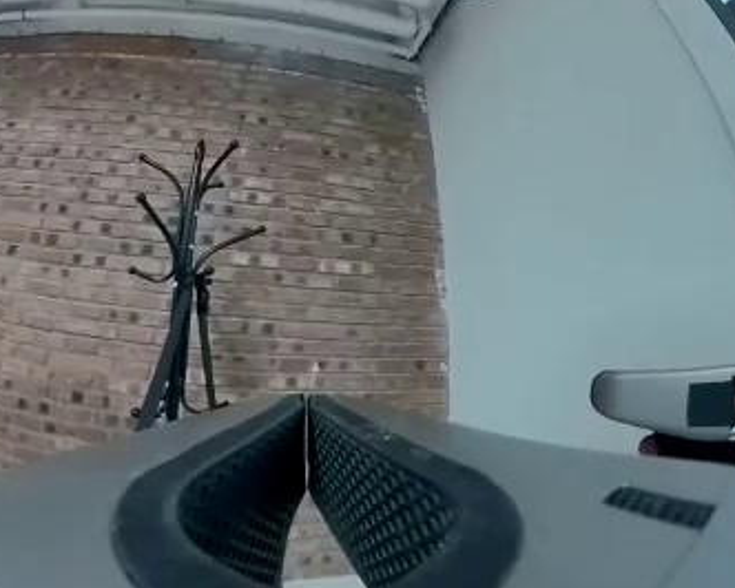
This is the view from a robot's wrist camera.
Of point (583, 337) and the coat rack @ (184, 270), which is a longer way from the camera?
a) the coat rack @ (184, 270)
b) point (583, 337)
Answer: b) point (583, 337)
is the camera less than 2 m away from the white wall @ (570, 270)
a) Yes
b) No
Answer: a) Yes
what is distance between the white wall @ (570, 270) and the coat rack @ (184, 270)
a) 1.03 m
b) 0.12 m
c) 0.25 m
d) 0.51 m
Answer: a) 1.03 m
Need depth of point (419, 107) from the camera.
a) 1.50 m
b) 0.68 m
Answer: a) 1.50 m
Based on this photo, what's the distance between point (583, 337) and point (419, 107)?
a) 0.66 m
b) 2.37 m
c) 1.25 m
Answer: c) 1.25 m
